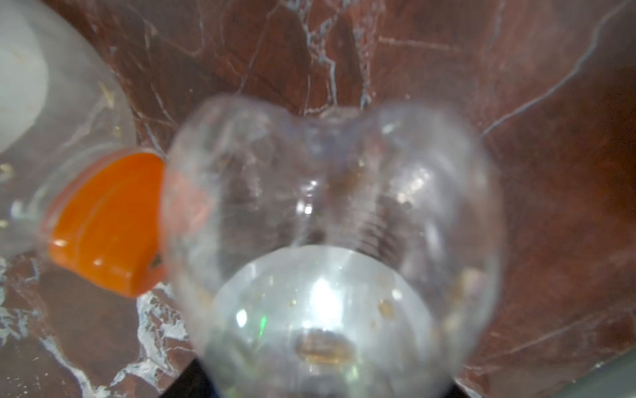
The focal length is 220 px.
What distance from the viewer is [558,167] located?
0.246ft

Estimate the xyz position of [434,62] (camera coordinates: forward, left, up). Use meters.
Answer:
(0.069, -0.038, 0.039)

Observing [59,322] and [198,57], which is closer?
[198,57]

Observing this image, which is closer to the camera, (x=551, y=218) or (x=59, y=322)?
(x=551, y=218)

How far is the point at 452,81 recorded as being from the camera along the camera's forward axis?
70mm

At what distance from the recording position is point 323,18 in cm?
6.8

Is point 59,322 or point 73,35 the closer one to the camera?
point 73,35

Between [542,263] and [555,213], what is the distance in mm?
20

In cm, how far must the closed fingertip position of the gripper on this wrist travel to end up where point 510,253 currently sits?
8.3

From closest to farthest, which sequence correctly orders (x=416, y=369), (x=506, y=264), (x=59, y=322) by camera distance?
(x=416, y=369)
(x=506, y=264)
(x=59, y=322)

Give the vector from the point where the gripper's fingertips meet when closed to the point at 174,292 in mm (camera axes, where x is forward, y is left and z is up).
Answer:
(10, 65, 10)

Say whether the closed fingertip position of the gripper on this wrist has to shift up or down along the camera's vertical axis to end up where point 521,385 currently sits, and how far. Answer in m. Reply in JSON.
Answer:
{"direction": "down", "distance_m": 0.031}

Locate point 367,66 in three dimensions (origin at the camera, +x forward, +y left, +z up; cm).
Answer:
(7.1, -1.8, 3.9)

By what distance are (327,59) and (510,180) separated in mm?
74

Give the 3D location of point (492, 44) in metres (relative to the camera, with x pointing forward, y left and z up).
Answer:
(0.066, -0.054, 0.043)

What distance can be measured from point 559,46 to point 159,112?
0.421ft

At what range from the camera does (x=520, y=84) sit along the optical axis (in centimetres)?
6.8

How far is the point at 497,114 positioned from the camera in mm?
72

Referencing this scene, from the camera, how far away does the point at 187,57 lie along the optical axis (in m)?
0.074

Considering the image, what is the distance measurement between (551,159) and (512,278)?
0.044 m

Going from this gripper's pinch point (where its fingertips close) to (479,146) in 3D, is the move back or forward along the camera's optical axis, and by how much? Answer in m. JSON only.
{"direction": "back", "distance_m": 0.020}

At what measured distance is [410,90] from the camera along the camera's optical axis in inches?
2.82

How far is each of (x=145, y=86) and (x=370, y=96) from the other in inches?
3.07

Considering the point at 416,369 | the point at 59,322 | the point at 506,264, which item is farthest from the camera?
the point at 59,322

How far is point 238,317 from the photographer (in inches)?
3.10

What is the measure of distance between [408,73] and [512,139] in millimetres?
40

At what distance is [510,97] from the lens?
70mm
